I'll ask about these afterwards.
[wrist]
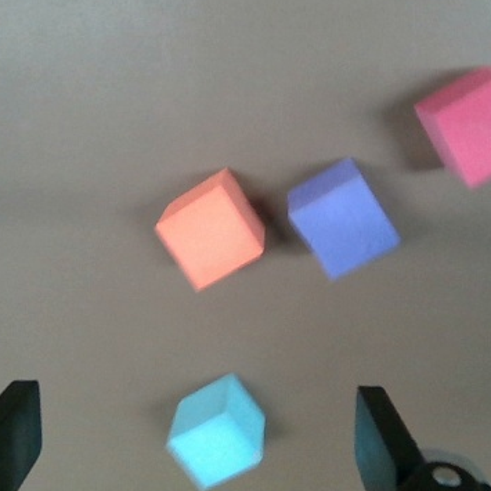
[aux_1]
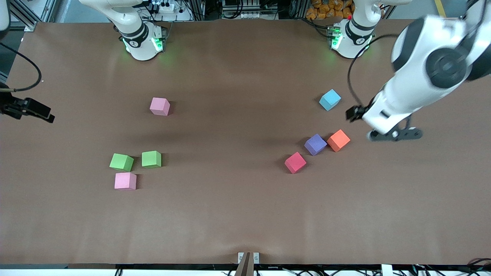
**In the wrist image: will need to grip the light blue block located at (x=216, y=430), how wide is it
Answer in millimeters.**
around 91 millimeters

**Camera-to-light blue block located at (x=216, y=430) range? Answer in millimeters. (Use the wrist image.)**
around 463 millimeters

